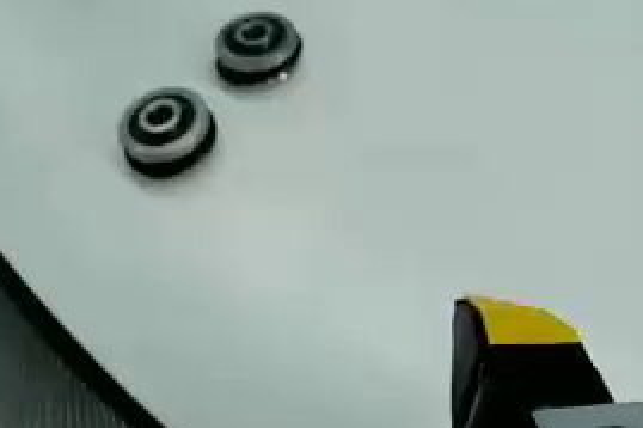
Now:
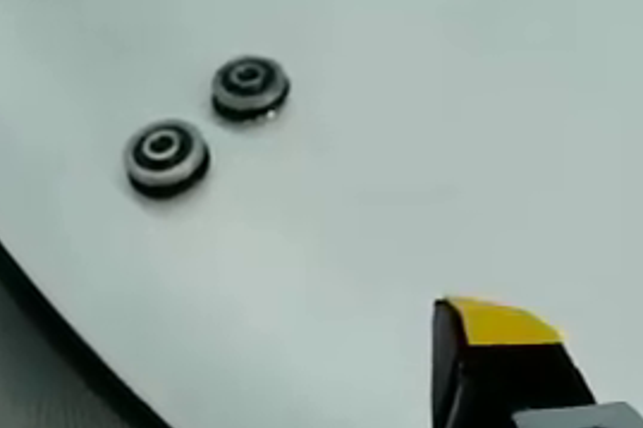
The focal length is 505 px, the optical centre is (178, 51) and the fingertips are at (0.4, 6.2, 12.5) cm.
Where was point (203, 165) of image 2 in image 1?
[209, 136]
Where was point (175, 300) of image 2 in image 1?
[178, 288]
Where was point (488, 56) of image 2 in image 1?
[505, 19]
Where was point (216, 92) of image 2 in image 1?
[220, 53]
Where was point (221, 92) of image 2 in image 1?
[225, 53]
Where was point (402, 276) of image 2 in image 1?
[425, 258]
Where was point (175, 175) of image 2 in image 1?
[177, 150]
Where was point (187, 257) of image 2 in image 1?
[191, 239]
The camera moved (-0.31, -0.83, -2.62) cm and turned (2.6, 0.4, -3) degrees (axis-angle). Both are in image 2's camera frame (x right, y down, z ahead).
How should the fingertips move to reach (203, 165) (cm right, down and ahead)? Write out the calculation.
In image 1: (209, 136)
Lens distortion: small
With the camera's turn undone = (209, 136) rotated by (-2.6, -0.4, 3) degrees = (201, 161)
Parallax in y = 161 − 165 = -4 px, too small to triangulate
Depth ≈ 25.0 cm
Right of the camera = (x − centre x) × depth / focal length = (203 − 178) × 25.0 / 505 = 1.2 cm
Down from the camera = (y − centre y) × depth / focal length = (165 − 51) × 25.0 / 505 = 5.6 cm
From the fingertips = (right, down, depth) − fingertips = (1.2, 5.6, 25.0) − (0.4, 6.2, 12.5) = (0.8, -0.6, 12.5) cm
Between the fingers? no
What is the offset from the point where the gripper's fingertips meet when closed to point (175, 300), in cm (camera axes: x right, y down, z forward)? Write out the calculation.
In image 1: (178, 288)
Lens distortion: too large to triangulate
Depth ≈ 20.2 cm
Right of the camera ≈ -0.1 cm
Down from the camera ≈ 10.8 cm
From the fingertips = (right, down, depth) − fingertips = (-0.1, 10.8, 20.2) − (0.4, 6.2, 12.5) = (-0.5, 4.6, 7.7) cm
Between the fingers? no
